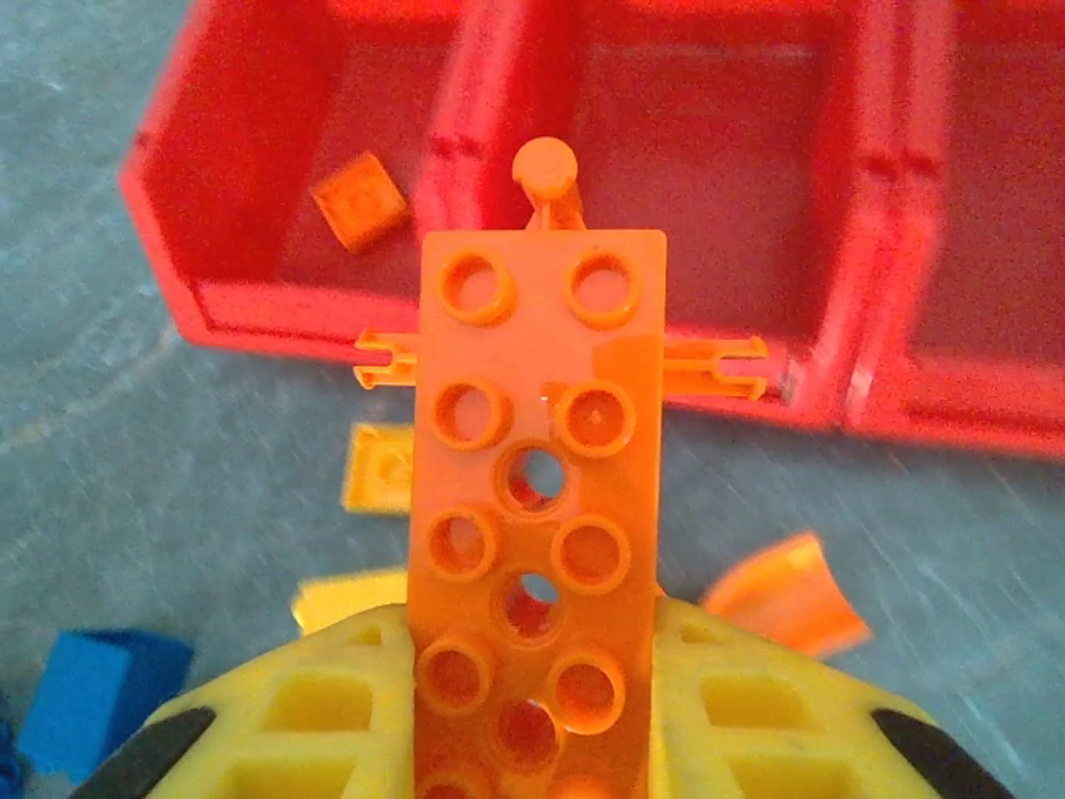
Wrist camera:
1. Any idea how wide the small orange brick is? Use m.
~0.032 metres
2. I want to know how far the small orange brick is from the camera. Use m.
~0.278 metres
